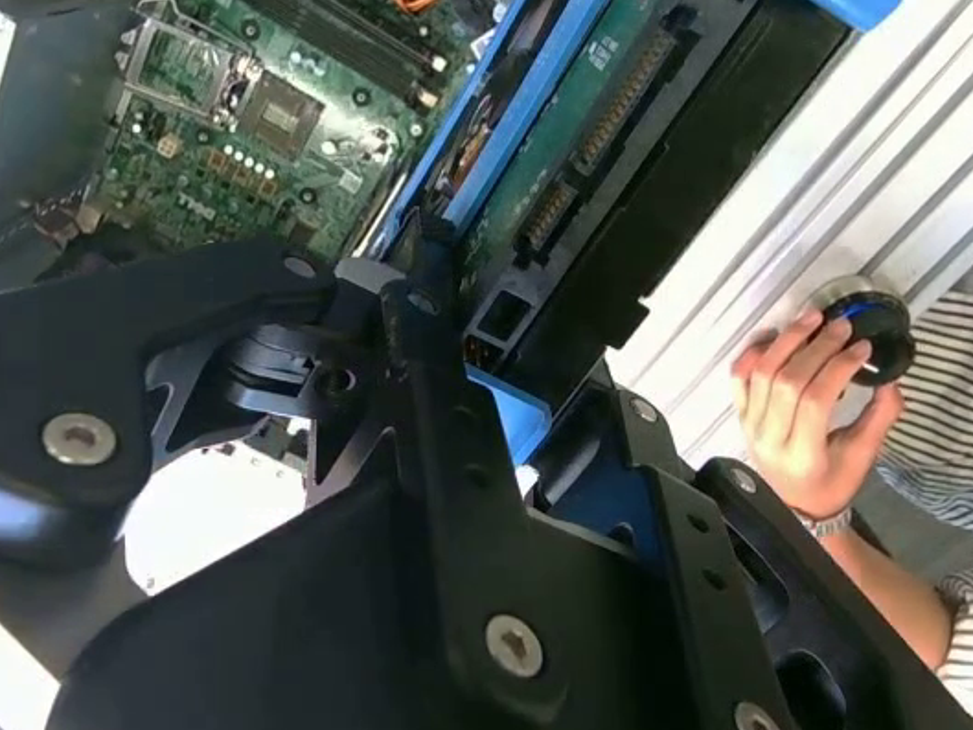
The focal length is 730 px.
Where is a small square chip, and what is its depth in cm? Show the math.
Pixel: (284, 114)
Endpoints: (248, 99), (311, 133)
Size in the image = √((311 - 248)² + (133 - 99)²) = 72 px
True size ≈ 4.4 cm
Distance from the camera = focal length × true size / size in the image = 730 × 4.4 / 72 = 44.6 cm
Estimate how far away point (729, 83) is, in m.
0.102
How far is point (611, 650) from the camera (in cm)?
7.8
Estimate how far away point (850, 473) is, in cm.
51.5
